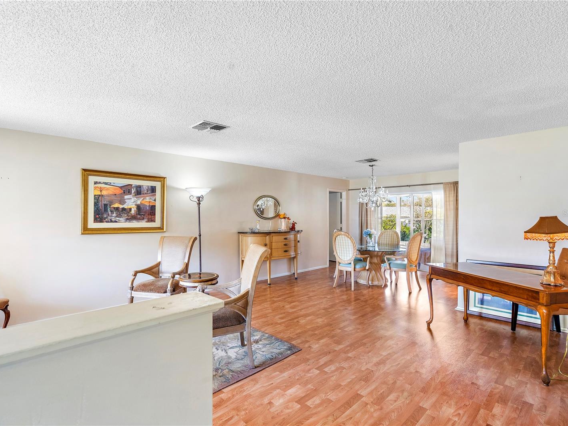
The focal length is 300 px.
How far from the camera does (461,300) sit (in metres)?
4.08

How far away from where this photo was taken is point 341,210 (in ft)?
26.8

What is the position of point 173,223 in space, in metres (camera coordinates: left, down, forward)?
(1.73, 0.16, 4.59)

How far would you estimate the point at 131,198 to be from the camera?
4117 millimetres

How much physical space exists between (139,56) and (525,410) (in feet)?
10.9

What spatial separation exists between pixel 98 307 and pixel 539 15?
4928mm

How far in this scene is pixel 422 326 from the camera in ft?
11.1

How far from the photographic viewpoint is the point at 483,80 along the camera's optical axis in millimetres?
2181

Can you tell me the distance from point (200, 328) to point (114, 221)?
3.56m

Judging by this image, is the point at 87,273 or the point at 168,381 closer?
the point at 168,381

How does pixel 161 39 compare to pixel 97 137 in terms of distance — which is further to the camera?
pixel 97 137

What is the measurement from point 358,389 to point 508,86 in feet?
8.28

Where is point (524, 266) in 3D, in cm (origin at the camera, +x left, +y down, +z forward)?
(-280, 63, 352)

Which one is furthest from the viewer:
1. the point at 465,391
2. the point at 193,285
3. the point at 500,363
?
the point at 193,285

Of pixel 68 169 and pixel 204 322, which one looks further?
pixel 68 169

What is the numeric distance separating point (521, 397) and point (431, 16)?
8.17ft

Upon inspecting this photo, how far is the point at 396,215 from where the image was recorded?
7446 mm

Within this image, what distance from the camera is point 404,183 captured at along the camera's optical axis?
23.4ft

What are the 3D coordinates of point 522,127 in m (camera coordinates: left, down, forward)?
(-2.62, -0.95, 3.32)

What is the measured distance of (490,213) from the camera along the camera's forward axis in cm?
380

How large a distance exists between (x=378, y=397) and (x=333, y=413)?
38 cm

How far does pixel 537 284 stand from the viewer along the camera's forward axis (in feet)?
8.14

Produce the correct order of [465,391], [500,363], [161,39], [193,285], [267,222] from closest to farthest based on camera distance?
[161,39], [465,391], [500,363], [193,285], [267,222]
